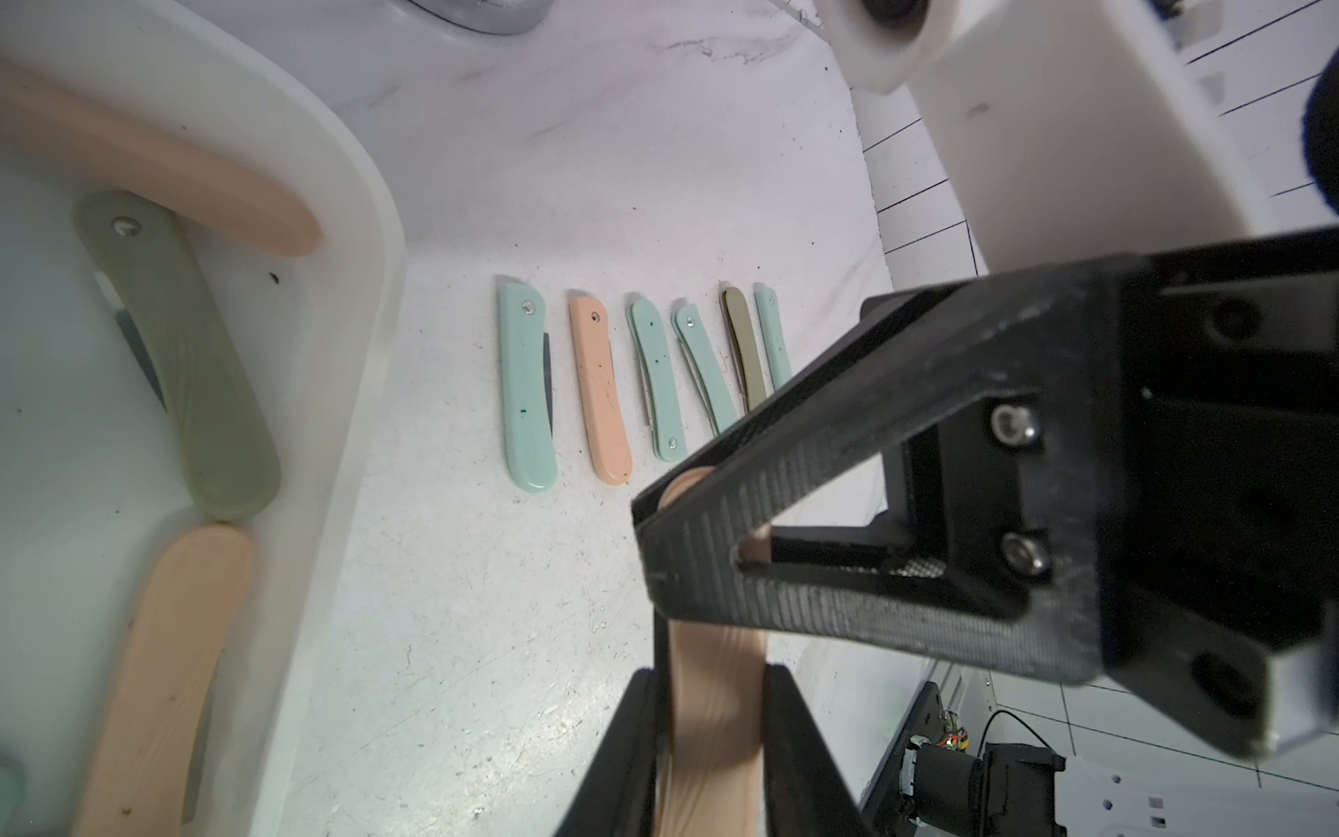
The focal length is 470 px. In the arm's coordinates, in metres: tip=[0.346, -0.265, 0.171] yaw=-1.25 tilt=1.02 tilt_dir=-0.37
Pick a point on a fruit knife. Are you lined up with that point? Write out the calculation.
Fruit knife: at (713, 730)
Where the gripper would land if it went straight down: (692, 685)
Gap right in the image ≈ -0.005 m, after correcting for the viewing angle (in raw pixels, the point is right of the landing spot)
Gap up in the image ≈ -0.005 m
Image right, in the arm's axes = (cos(yaw), sin(yaw)) = (cos(-1.25), sin(-1.25)) = (0.315, -0.949)
Image up, in the arm's axes = (-sin(yaw), cos(yaw)) = (0.949, 0.315)
Move = gap right × image right + gap up × image up = -0.005 × (0.315, -0.949) + (-0.005) × (0.949, 0.315) = (-0.006, 0.003) m
New position = tip + move = (0.346, -0.265) + (-0.006, 0.003) = (0.340, -0.262) m
Length of the move = √((-0.006)² + 0.003²) = 0.007 m
Lined up (within 0.02 m)? 0.007 < 0.02, so yes
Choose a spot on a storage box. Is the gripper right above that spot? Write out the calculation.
Storage box: at (378, 291)
Where the gripper would land if it went straight down: (692, 685)
Gap right in the image ≈ -0.047 m
Gap up in the image ≈ 0.096 m
Image right, in the arm's axes = (cos(yaw), sin(yaw)) = (cos(-1.25), sin(-1.25)) = (0.315, -0.949)
Image up, in the arm's axes = (-sin(yaw), cos(yaw)) = (0.949, 0.315)
Move = gap right × image right + gap up × image up = -0.047 × (0.315, -0.949) + 0.096 × (0.949, 0.315) = (0.076, 0.075) m
New position = tip + move = (0.346, -0.265) + (0.076, 0.075) = (0.422, -0.190) m
Length of the move = √(0.076² + 0.075²) = 0.107 m
Lined up (within 0.02 m)? 0.107 ≥ 0.02, so no
